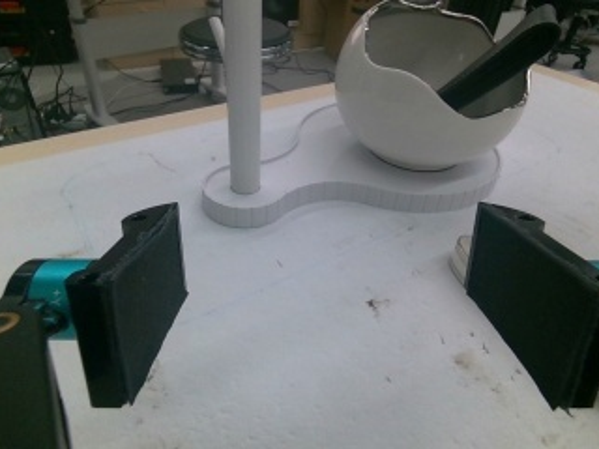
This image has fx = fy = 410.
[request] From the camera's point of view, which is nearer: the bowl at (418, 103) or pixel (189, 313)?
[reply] Looks like pixel (189, 313).
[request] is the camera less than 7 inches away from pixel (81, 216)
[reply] No.
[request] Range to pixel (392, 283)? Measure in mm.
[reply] 232 millimetres or so.
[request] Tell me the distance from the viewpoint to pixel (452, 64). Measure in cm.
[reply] 33.4 centimetres from the camera.
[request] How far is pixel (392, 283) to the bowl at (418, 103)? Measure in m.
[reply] 0.110 metres or so.
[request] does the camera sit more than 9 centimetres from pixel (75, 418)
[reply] Yes.
